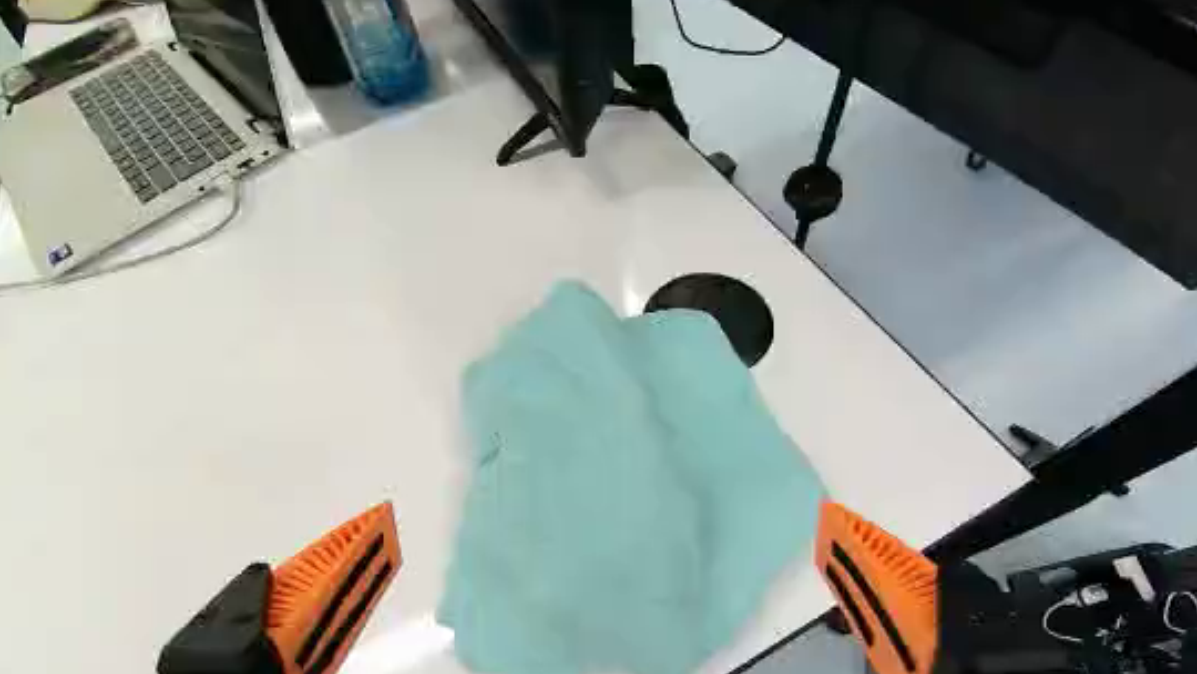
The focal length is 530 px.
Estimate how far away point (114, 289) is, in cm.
42.3
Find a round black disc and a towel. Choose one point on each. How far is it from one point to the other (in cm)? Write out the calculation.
Round black disc: at (743, 313), depth: about 36.1 cm
Towel: at (639, 499), depth: about 26.0 cm
Difference across the image: about 13.4 cm
Depth difference = 36.1 - 26.0 = 10.1 cm
Total distance = sqrt(difference across the image^2 + depth difference^2) = sqrt(13.4^2 + 10.1^2) = 16.8 cm
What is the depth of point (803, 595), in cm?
26.6
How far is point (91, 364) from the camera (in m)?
0.383
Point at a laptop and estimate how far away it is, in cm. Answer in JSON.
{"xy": [162, 125], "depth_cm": 52.8}
